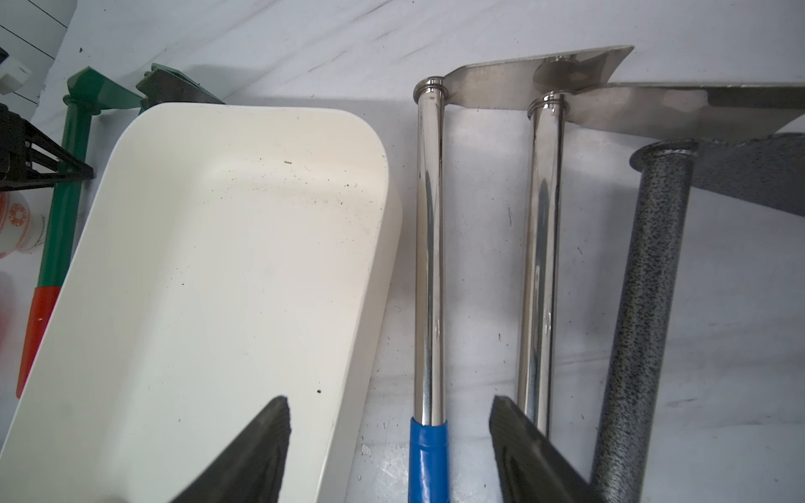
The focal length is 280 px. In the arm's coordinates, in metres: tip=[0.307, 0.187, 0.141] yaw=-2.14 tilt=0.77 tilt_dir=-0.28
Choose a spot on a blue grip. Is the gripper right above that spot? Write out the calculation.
Blue grip: at (429, 464)
Spot straight below the gripper: (434, 372)
Error right in the image ≈ -0.005 m
Error up in the image ≈ -0.052 m
Image right, in the arm's axes = (cos(yaw), sin(yaw)) = (cos(-2.14), sin(-2.14)) = (-0.539, -0.842)
Image up, in the arm's axes = (-sin(yaw), cos(yaw)) = (0.842, -0.539)
Move = error right * image right + error up * image up = -0.005 * (-0.539, -0.842) + (-0.052) * (0.842, -0.539) = (-0.041, 0.032) m
Goal = tip + move = (0.307, 0.187) + (-0.041, 0.032) = (0.266, 0.219) m
Length of the move = sqrt((-0.041)^2 + 0.032^2) = 0.052 m
Lined up (within 0.02 m)? 0.052 >= 0.02, so no
